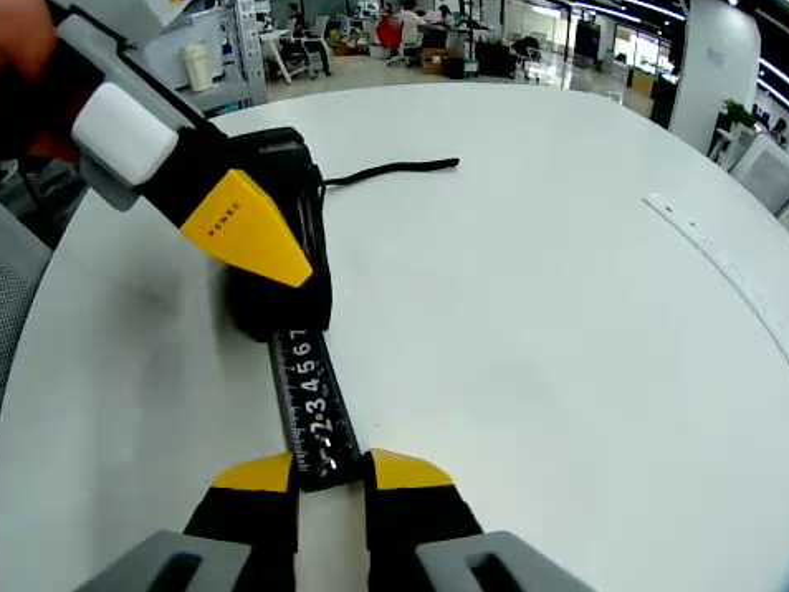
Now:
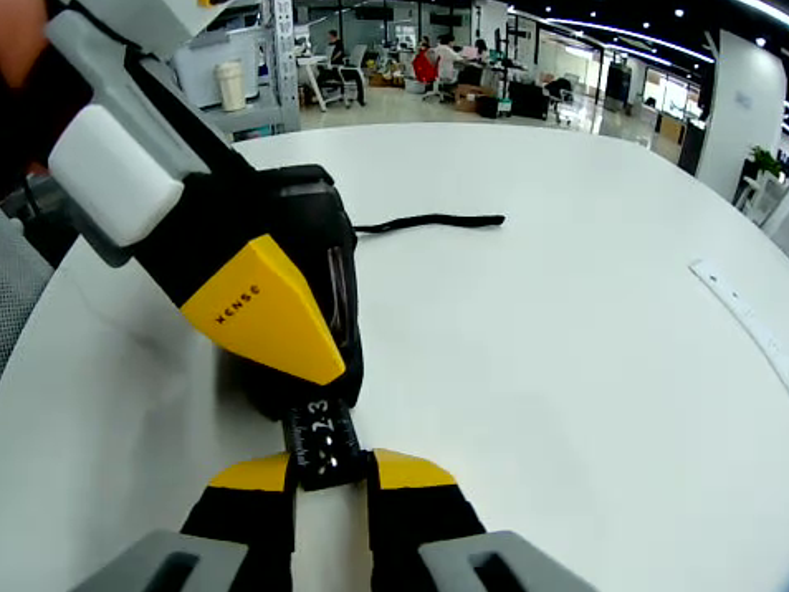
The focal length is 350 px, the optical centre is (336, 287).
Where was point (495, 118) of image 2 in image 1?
[462, 78]
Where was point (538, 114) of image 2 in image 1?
[506, 73]
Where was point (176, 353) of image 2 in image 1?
[175, 300]
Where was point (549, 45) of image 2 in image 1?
[515, 5]
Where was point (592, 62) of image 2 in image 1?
[560, 20]
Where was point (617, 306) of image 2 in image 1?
[573, 233]
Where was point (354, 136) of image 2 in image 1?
[322, 102]
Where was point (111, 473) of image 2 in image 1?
[127, 410]
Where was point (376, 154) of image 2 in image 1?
[342, 117]
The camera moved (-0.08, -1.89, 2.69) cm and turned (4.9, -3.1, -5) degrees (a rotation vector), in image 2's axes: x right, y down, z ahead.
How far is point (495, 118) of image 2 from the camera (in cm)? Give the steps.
Match in image 1: (462, 78)
Lens distortion: too large to triangulate
Depth by eye ≈ 365.7 cm
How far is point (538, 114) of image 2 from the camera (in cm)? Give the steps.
Match in image 1: (506, 73)
Lens distortion: too large to triangulate
Depth by eye ≈ 367.6 cm
